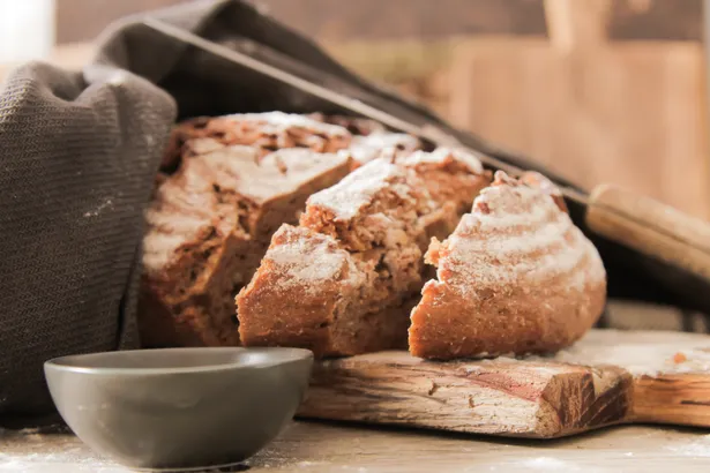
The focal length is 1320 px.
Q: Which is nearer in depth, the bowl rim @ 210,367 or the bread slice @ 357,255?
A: The bowl rim.
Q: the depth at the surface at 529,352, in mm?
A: 564 mm.
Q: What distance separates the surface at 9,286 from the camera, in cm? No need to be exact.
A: 53 cm.
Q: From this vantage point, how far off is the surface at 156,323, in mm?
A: 595 mm.
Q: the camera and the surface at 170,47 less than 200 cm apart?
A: Yes.
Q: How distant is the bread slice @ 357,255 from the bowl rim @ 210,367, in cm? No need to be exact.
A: 11 cm.
